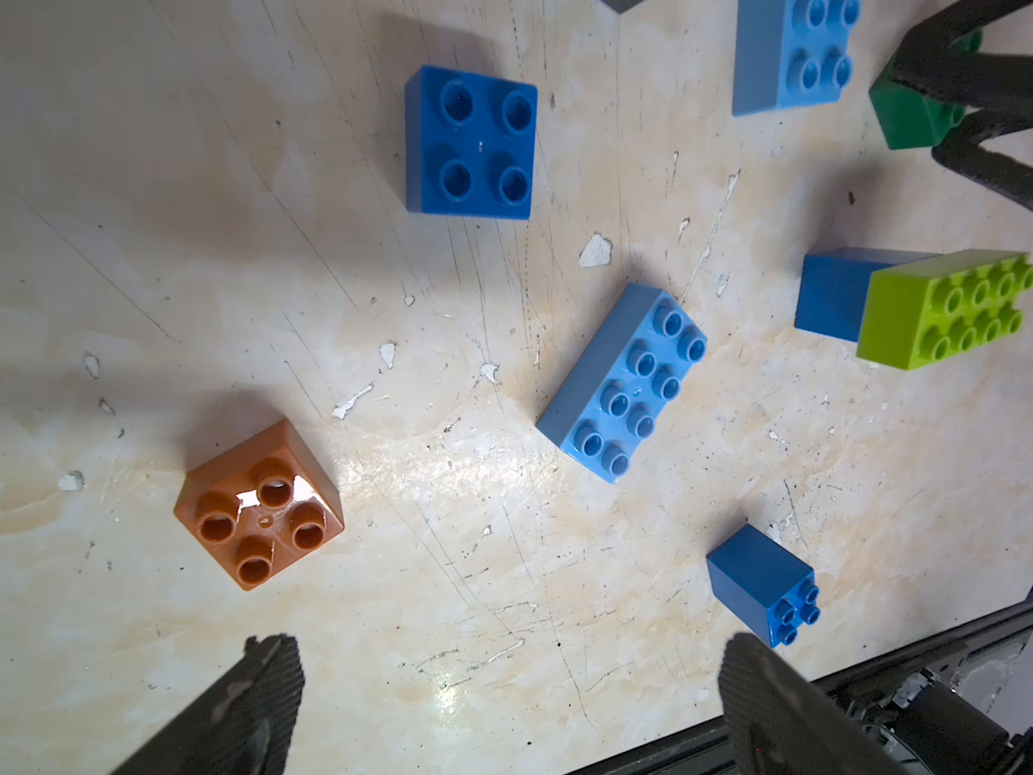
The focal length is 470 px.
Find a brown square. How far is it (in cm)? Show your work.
Position in the image: (260, 505)
Edges: (224, 453), (294, 562)
Size in pixels = sqrt((294 - 224)**2 + (562 - 453)**2) = 130 px
Real size ~ 3.5 cm
Depth = focal length * real size / size in pixels = 470 * 3.5 / 130 = 12.7 cm
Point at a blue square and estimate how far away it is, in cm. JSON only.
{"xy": [469, 114], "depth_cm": 11.3}
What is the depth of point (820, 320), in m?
0.210
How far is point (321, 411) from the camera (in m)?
0.144
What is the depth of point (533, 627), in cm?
21.3
